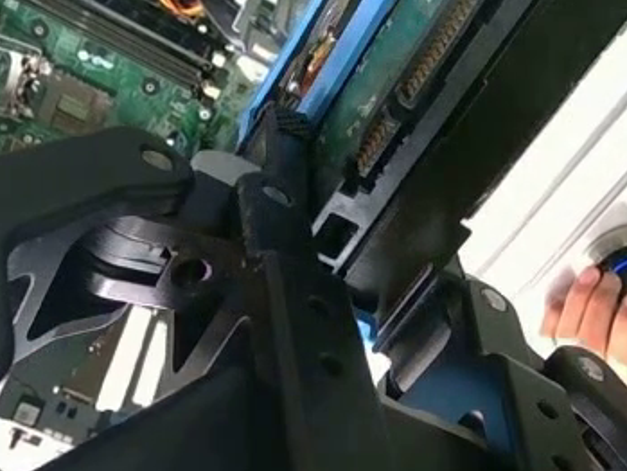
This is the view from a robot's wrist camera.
farther from camera (pixel [547, 220] vs pixel [158, 38]) ... pixel [547, 220]
viewer distance to pixel [331, 162] ... 13.6 cm
pixel [36, 322] depth ... 9.9 cm
pixel [548, 256] farther than pixel [153, 437] by ... 46.6 cm
